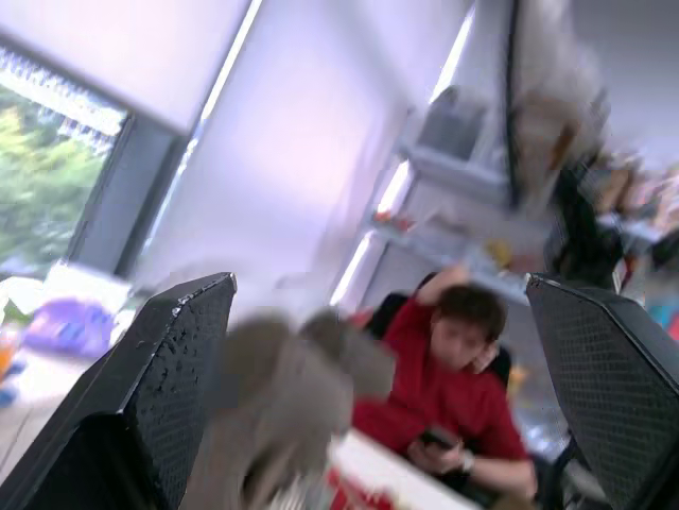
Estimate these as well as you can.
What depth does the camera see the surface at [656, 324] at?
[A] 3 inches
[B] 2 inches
[A]

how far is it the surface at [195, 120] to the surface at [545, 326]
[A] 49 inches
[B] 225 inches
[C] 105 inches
[A]

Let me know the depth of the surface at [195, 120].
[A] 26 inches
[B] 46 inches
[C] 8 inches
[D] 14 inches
[B]

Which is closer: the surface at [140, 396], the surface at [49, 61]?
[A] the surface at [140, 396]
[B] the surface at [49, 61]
[A]

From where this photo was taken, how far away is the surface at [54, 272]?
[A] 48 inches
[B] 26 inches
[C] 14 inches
[B]

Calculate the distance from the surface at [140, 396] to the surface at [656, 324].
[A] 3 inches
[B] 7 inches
[A]

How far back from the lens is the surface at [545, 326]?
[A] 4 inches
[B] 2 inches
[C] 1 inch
[A]

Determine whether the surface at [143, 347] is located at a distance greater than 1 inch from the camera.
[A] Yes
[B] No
[A]

